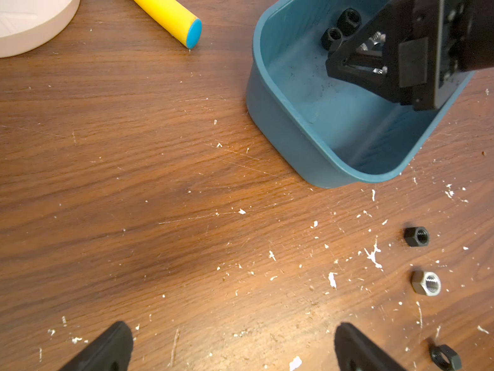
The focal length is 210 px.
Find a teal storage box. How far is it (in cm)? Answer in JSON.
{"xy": [346, 137], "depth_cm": 24.9}
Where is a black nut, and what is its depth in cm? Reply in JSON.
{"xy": [416, 234], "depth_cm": 23.6}
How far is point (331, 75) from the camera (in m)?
0.22
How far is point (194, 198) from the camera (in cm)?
20.2
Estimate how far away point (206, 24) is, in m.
0.24
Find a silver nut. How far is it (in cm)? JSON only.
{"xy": [424, 279], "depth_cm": 22.8}
